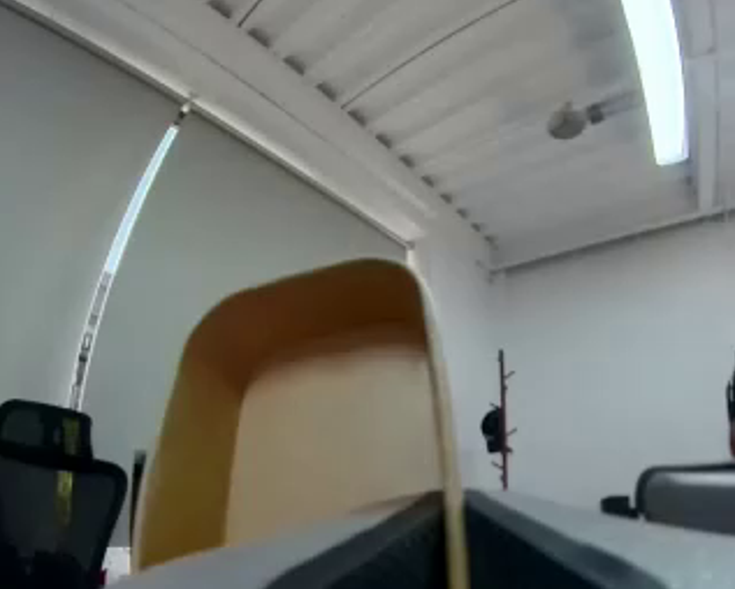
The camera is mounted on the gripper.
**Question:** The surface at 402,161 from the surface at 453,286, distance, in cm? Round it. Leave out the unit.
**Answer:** 104

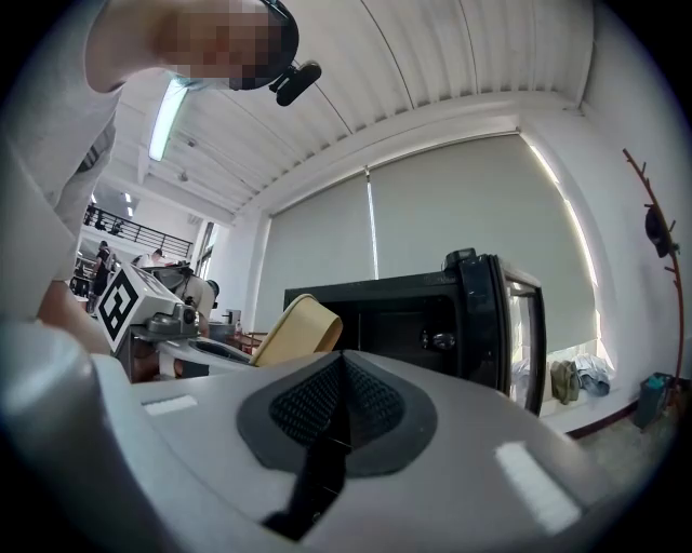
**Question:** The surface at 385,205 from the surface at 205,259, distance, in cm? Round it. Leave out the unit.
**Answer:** 615

